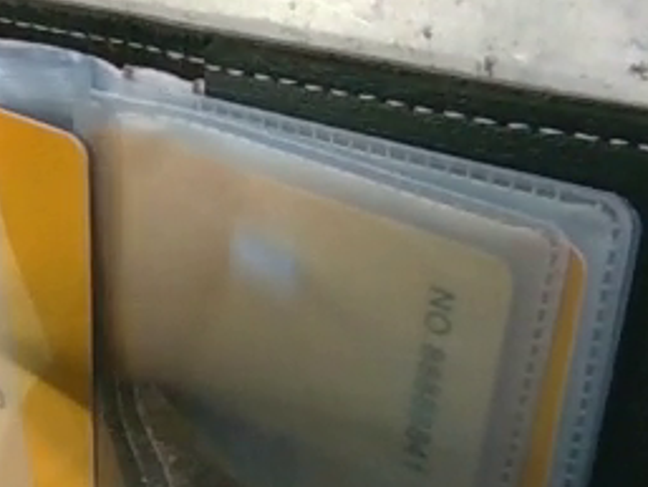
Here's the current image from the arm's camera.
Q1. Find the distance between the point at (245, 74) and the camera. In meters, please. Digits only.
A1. 0.121

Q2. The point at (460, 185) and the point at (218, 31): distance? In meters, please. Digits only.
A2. 0.032

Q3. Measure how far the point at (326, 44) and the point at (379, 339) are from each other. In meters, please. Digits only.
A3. 0.033

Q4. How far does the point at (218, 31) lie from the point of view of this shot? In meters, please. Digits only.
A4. 0.125

